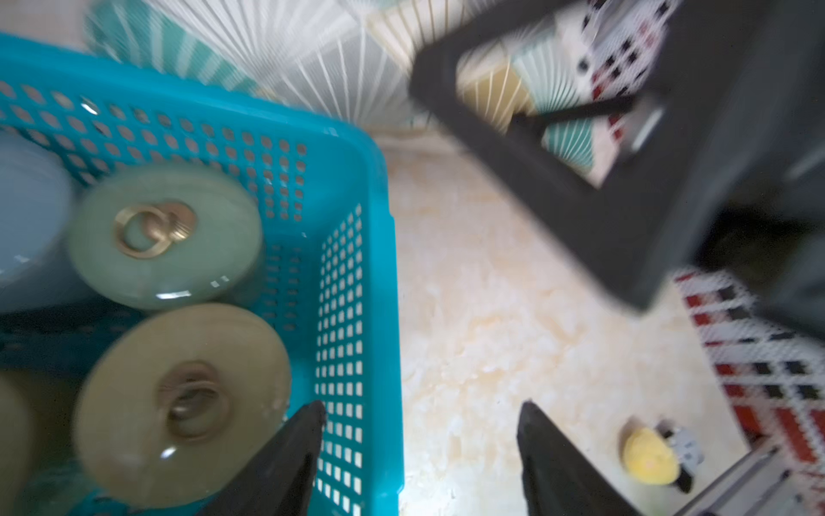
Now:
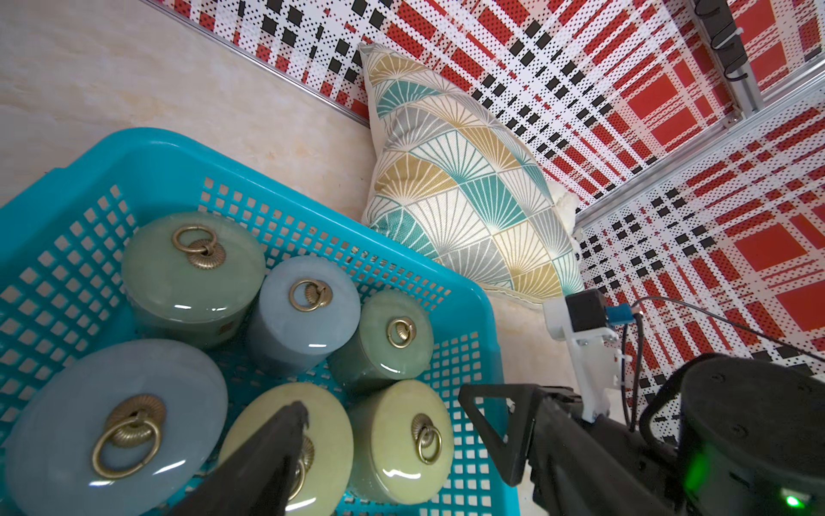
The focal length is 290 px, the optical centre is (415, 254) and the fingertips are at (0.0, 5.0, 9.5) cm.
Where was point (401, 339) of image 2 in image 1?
[149, 241]
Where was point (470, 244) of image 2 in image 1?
[321, 50]
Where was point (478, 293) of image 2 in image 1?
[352, 136]
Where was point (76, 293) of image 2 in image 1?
out of view
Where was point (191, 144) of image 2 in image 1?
out of view
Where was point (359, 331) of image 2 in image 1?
[67, 242]
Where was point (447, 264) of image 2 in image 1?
[290, 98]
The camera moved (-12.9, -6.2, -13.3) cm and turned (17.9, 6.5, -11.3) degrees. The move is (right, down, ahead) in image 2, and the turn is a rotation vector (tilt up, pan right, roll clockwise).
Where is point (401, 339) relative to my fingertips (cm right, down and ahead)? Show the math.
In image 1: (149, 241)
Lens distortion: small
With the camera's turn undone = (149, 241) rotated by (-17.9, -6.5, 11.3) degrees = (79, 273)
Disparity in x = 79 - 401 = -322 px
Pixels from centre = 79 - 415 = -336 px
Depth = (focal length * move right - pixels from centre * move ahead) / disparity = (290 * (-12.9) - (-336) * (-13.3)) / (-322) = (-3741 - 4468.8) / (-322) = -8209.8 / (-322) = 25.5 cm
Right of the camera ~ -1.3 cm
Down from the camera ~ 7.0 cm
Offset = (right, down, depth) - fingertips = (-1.3, 7.0, 25.5) - (0.0, 5.0, 9.5) = (-1.3, 2.0, 16.0) cm
If I closed now, would that point be between the fingertips? no
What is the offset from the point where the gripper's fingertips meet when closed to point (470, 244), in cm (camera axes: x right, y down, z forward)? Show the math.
In image 1: (321, 50)
Lens distortion: small
With the camera's turn undone = (321, 50) rotated by (-17.9, -6.5, 11.3) degrees = (330, 145)
Disparity in x = 330 - 470 = -140 px
Pixels from centre = 330 - 415 = -85 px
Depth = (focal length * move right - pixels from centre * move ahead) / disparity = (290 * (-12.9) - (-85) * (-13.3)) / (-140) = (-3741 - 1130.5) / (-140) = -4871.5 / (-140) = 34.8 cm
Right of the camera = (x - centre x) * depth / focal length = (470 - 415) * 34.8 / 290 = 6.6 cm
Down from the camera = (y - centre y) * depth / focal length = (244 - 254) * 34.8 / 290 = -1.2 cm
Offset = (right, down, depth) - fingertips = (6.6, -1.2, 34.8) - (0.0, 5.0, 9.5) = (6.6, -6.2, 25.3) cm
If I closed now, would that point be between the fingertips? no
